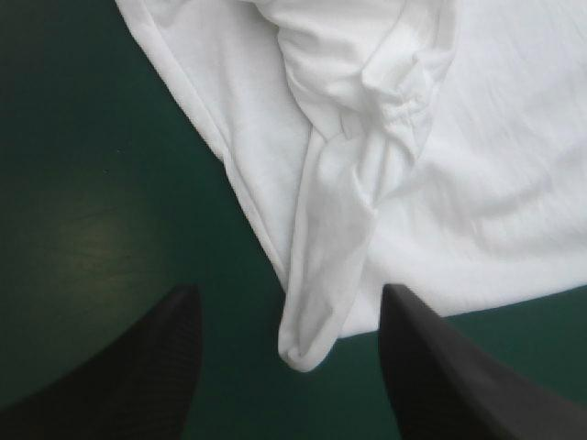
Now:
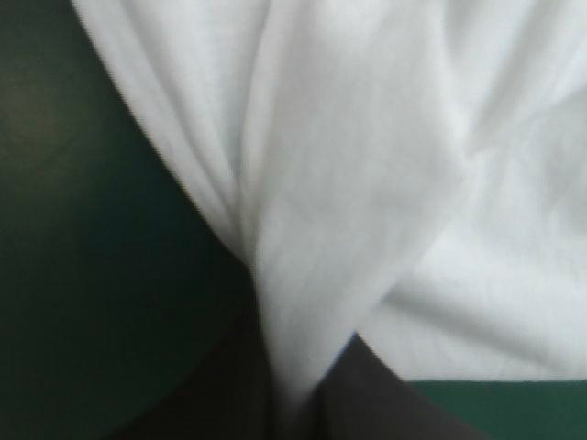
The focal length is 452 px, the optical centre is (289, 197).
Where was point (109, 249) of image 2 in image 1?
[250, 281]
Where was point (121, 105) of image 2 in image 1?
[248, 222]
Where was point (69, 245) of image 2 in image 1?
[235, 282]
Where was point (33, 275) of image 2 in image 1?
[222, 298]
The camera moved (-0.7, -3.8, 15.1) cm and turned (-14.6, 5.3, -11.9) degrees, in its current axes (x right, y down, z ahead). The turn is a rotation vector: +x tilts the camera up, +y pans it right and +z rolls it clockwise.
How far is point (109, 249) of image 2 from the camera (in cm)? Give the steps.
Same point in image 1: (250, 281)
Lens distortion: small
Corrected for the turn = (250, 281) rotated by (14.6, -5.3, 11.9) degrees = (204, 152)
Disparity in y = 152 - 249 = -97 px
Pixels from centre = 152 - 197 = -45 px
Depth = (focal length * move down - pixels from centre * move ahead) / disparity = (452 * (-3.8) - (-45) * 15.1) / (-97) = (-1717.6 - (-679.5)) / (-97) = -1038.1 / (-97) = 10.7 cm
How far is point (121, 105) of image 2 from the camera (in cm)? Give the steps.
Same point in image 1: (248, 222)
Lens distortion: small
Corrected for the turn = (248, 222) rotated by (14.6, -5.3, 11.9) degrees = (212, 92)
Disparity in x = 212 - 121 = 91 px
Pixels from centre = 212 - 289 = -77 px
Depth = (focal length * move right - pixels from centre * move ahead) / disparity = (452 * (-0.7) - (-77) * 15.1) / 91 = (-316.4 - (-1162.7)) / 91 = 846.3 / 91 = 9.3 cm
